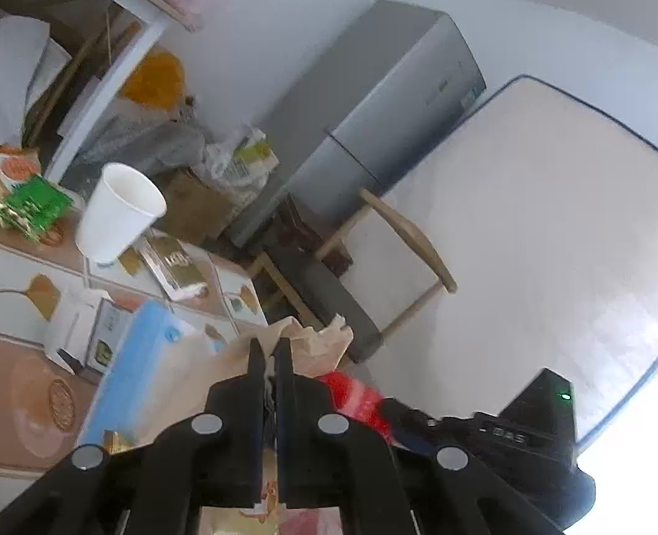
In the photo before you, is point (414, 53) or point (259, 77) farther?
point (259, 77)

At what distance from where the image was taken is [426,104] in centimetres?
183.9

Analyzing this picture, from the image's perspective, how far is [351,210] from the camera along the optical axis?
2.037 m

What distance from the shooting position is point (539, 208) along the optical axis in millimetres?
1440

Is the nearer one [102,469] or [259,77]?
[102,469]

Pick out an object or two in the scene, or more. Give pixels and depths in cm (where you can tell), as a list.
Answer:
- red wrapper [352, 399]: 26.5 cm
- white paper cup [117, 219]: 31.9 cm
- brown paper bag [322, 340]
- grey fridge [393, 110]: 178.0 cm
- green wrapper [33, 204]: 26.0 cm
- wooden chair [393, 259]: 173.7 cm

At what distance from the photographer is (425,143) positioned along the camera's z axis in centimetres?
194.9

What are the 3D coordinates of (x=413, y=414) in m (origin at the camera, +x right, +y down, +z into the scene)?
(0.063, 0.104, 0.256)

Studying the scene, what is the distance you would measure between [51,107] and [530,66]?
8.682 ft

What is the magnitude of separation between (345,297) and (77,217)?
3.067ft

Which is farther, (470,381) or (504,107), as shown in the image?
(504,107)

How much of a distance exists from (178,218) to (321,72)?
119.6 centimetres

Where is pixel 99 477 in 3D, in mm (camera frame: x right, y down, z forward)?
(-42, 41, 55)

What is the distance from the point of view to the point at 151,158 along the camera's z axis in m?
1.176

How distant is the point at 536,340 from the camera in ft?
4.110

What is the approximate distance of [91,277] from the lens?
0.312 m

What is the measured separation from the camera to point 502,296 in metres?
1.391

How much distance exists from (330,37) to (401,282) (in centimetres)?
150.9
